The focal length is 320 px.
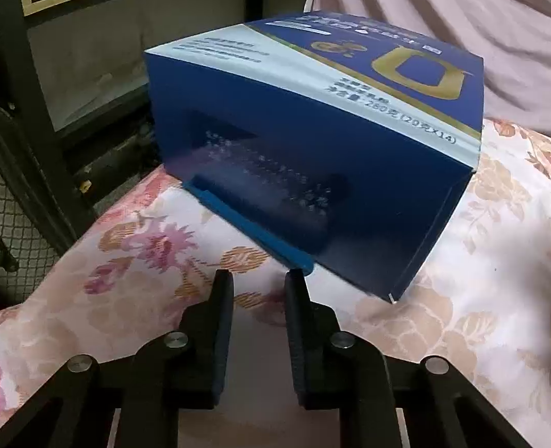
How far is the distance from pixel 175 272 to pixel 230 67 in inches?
3.35

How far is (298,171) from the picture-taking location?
0.114m

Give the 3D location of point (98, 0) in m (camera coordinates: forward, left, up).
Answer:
(0.386, 0.307, 0.388)

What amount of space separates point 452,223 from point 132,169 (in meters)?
0.978

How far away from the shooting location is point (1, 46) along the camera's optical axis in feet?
0.945

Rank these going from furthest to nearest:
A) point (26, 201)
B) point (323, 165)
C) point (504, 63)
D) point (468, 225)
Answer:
1. point (504, 63)
2. point (26, 201)
3. point (468, 225)
4. point (323, 165)

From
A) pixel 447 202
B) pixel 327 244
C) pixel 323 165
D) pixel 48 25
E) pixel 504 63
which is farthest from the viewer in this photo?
pixel 504 63

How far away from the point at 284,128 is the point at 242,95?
0.067ft

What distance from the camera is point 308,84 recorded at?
99 millimetres

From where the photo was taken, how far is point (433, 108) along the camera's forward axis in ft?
0.318

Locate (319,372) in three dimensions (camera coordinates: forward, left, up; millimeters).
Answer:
(74, -11, -38)

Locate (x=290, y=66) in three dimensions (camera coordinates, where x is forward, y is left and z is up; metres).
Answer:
(0.110, -0.007, 0.059)

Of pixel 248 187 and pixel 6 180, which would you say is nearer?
pixel 248 187

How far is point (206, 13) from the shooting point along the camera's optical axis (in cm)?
103.2

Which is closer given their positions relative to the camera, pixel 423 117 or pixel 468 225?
pixel 423 117

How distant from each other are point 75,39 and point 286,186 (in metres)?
0.935

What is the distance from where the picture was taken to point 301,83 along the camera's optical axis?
0.326 ft

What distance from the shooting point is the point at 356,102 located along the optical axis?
0.093m

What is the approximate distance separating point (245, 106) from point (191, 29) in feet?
3.884

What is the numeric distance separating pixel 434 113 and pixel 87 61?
996mm

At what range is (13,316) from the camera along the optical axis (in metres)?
0.100

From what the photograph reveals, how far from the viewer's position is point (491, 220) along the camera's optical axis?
0.166 metres

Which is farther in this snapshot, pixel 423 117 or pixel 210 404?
pixel 423 117
